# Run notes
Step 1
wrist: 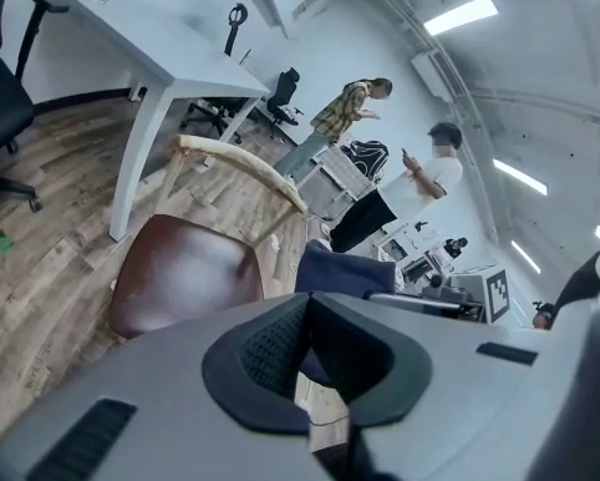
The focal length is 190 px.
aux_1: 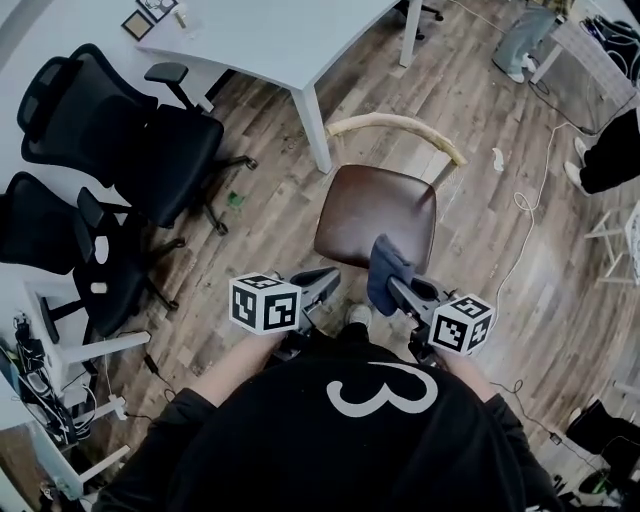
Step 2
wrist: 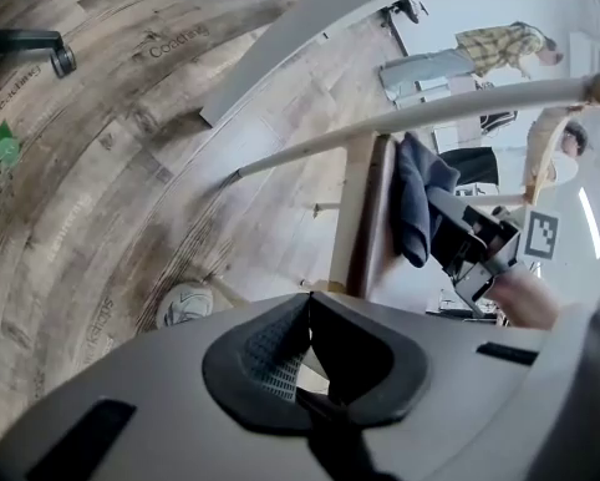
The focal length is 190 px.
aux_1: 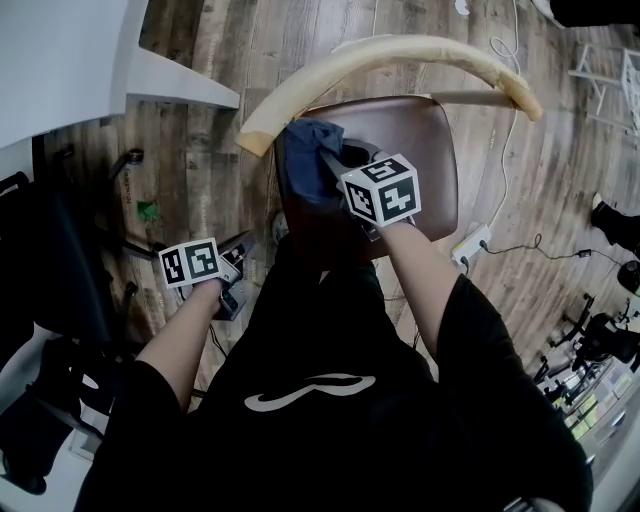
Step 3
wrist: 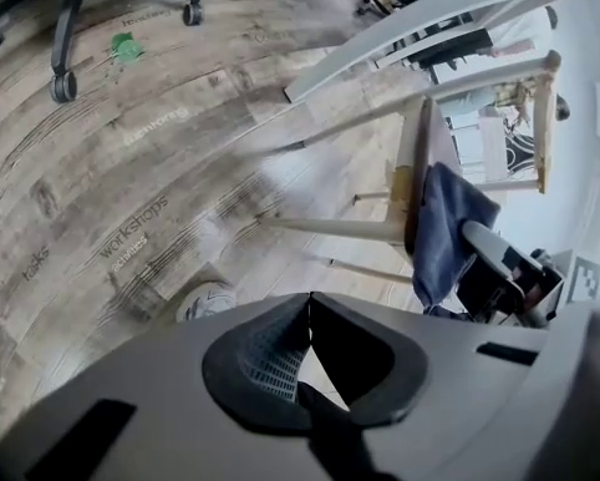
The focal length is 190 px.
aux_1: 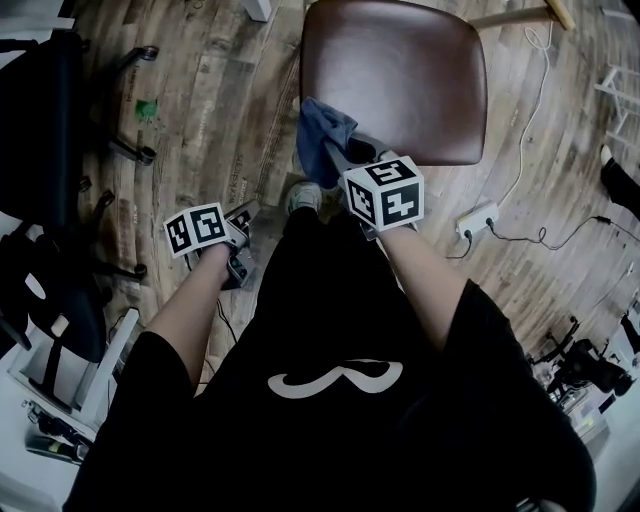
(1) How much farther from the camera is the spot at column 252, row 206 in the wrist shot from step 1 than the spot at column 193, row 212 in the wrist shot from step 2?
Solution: 3.5 ft
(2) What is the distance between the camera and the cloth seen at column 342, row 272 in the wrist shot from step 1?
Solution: around 0.6 ft
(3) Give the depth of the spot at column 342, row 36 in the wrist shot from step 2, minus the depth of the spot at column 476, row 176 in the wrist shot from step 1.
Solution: -7.9 ft
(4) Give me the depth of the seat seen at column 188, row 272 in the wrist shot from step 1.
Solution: around 1.5 ft
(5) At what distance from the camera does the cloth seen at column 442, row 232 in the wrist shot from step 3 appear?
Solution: around 0.6 ft
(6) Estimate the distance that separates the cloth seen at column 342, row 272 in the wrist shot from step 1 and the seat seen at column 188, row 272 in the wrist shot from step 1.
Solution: around 1.4 ft
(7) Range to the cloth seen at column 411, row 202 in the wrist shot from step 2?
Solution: around 0.6 ft
